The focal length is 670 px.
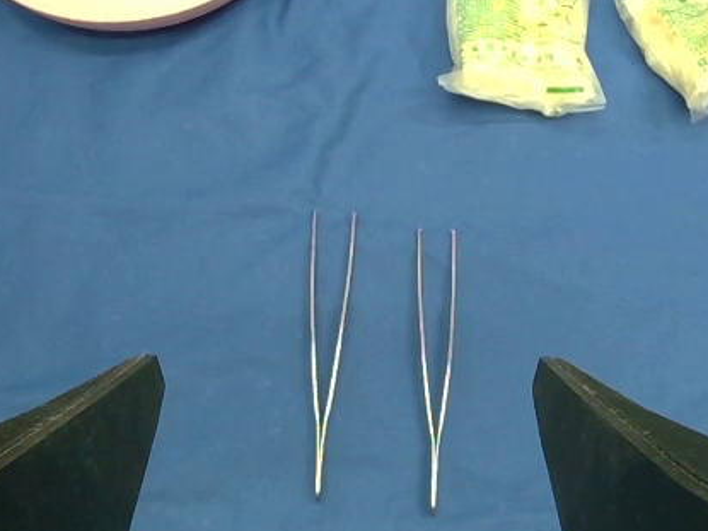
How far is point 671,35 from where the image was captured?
35.1 centimetres

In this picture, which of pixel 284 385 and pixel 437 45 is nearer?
pixel 284 385

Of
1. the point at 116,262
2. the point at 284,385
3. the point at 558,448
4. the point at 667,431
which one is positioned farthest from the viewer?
the point at 116,262

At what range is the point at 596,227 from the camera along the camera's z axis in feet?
1.09

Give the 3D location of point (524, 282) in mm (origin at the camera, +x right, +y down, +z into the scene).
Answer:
(83, 8, 323)

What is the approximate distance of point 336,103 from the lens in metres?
0.36

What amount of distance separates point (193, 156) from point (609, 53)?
0.23 metres

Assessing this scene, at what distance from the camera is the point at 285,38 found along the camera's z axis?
1.246 ft

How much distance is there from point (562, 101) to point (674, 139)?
66 mm

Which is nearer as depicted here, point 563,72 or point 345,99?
point 563,72

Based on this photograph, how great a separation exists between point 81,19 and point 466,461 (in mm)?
305

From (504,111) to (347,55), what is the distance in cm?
9.2

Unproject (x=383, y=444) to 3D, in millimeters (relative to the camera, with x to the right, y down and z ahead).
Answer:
(13, 80, 297)

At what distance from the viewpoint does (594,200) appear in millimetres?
338

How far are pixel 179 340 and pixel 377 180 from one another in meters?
0.13

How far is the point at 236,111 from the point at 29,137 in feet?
0.36

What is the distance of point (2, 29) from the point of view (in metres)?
0.39

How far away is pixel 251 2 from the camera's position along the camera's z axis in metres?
0.39

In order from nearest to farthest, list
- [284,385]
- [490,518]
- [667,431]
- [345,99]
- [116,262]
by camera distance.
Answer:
[667,431], [490,518], [284,385], [116,262], [345,99]

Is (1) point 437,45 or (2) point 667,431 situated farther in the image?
(1) point 437,45

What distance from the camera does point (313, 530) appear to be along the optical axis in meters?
0.28

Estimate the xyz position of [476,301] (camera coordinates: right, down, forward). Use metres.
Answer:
(0.059, 0.017, 0.320)

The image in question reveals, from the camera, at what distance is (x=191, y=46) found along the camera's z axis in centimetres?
38.0
